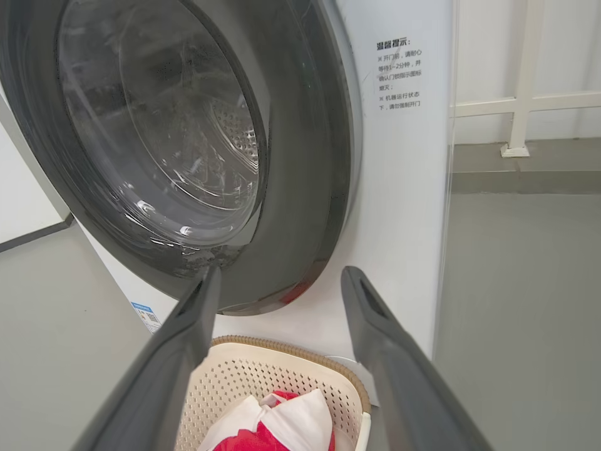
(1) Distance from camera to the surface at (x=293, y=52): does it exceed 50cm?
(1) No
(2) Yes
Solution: (1)
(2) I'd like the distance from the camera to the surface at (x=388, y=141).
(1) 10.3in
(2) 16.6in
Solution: (1)
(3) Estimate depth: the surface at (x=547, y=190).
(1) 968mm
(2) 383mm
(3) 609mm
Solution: (1)
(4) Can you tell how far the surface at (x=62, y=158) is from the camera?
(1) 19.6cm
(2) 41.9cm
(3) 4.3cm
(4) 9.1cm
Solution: (2)
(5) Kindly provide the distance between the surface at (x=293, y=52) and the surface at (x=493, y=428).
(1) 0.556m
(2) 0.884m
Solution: (1)
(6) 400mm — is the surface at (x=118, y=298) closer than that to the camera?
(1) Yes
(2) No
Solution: (2)
